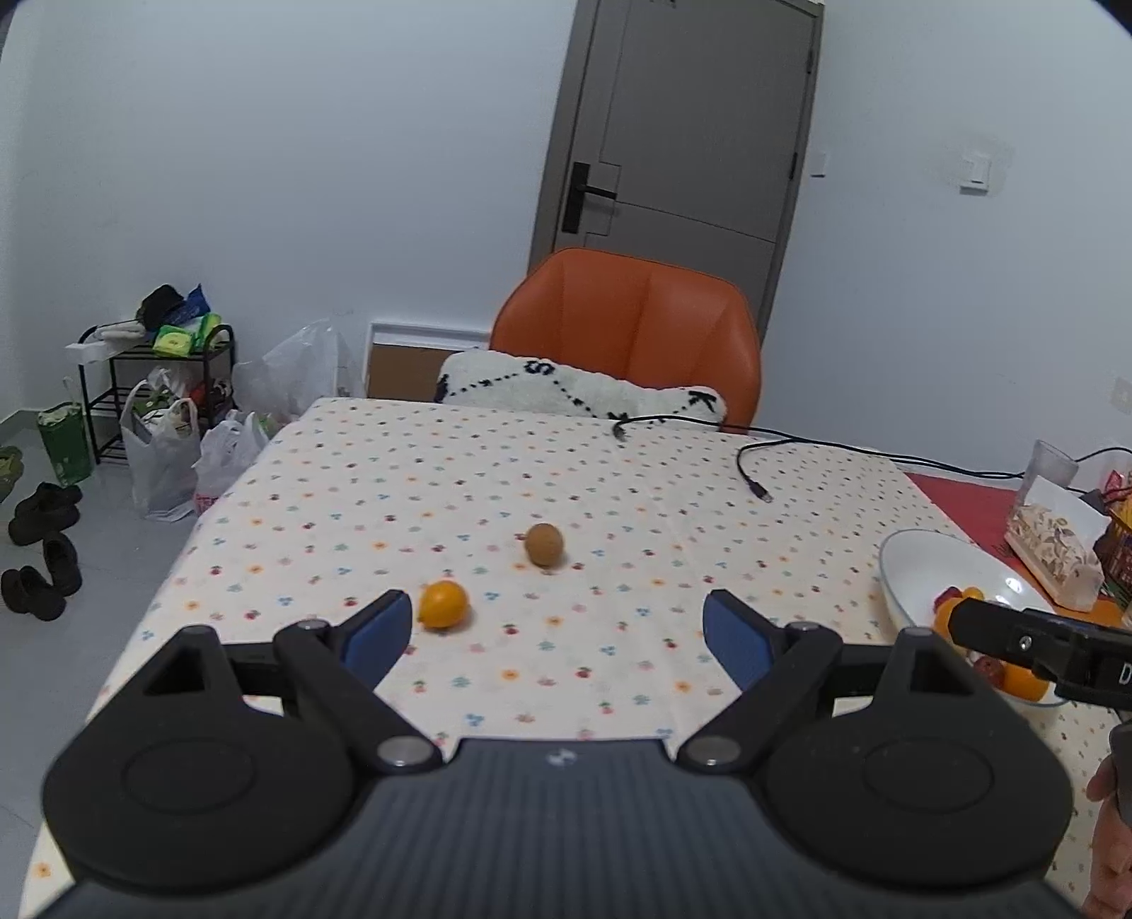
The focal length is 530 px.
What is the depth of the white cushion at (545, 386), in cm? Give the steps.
True span ~ 47.8 cm
Endpoints: (439, 373), (726, 410)
Apparent span = sqrt((726 - 439)**2 + (410 - 373)**2) = 289 px
Distance = focal length * true span / apparent span = 530 * 47.8 / 289 = 87.7 cm
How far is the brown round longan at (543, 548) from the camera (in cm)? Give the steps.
True span ~ 2.9 cm
Endpoints: (543, 523), (543, 569)
Apparent span = 569 - 523 = 46 px
Distance = focal length * true span / apparent span = 530 * 2.9 / 46 = 33.4 cm
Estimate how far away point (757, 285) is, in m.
1.723
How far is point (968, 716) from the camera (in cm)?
5.4
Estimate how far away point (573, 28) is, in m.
1.223
